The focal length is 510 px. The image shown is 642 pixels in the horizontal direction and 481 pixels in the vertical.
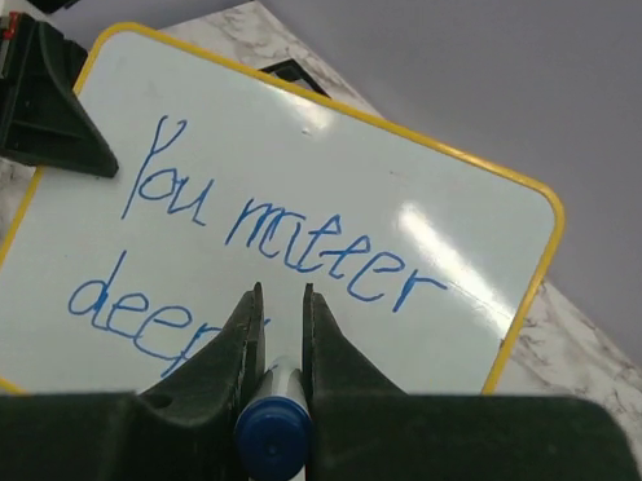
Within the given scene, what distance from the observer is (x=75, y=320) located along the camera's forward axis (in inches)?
13.83

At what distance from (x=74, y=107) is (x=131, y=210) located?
0.274 ft

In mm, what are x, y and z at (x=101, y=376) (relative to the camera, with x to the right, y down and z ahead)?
(-151, 94, 345)

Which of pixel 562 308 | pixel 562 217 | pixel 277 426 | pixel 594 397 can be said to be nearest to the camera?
pixel 277 426

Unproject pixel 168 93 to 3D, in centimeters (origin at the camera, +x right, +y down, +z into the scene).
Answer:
(-10.8, -10.4, 35.5)

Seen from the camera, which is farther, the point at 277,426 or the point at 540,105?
the point at 540,105

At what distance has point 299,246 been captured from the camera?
0.335 meters

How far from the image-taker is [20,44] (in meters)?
0.346

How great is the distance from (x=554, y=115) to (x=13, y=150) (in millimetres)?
598

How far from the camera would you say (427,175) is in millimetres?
325

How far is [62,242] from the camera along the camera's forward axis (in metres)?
0.357

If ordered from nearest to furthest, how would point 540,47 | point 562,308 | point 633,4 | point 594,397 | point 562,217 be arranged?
point 562,217 < point 633,4 < point 540,47 < point 594,397 < point 562,308

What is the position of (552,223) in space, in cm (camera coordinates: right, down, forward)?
(14.1, -1.1, 31.3)

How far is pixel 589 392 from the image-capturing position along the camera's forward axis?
674mm

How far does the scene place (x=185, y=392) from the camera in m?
0.077

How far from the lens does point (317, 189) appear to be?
33.6cm

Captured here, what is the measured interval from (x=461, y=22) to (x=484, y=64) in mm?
65

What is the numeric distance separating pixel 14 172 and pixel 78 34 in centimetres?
30.2

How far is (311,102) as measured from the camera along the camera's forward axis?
0.341 metres

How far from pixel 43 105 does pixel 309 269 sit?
0.738 feet

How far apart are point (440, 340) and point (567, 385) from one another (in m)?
0.458

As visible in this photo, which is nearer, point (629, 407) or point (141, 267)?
point (141, 267)

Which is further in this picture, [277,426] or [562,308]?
[562,308]
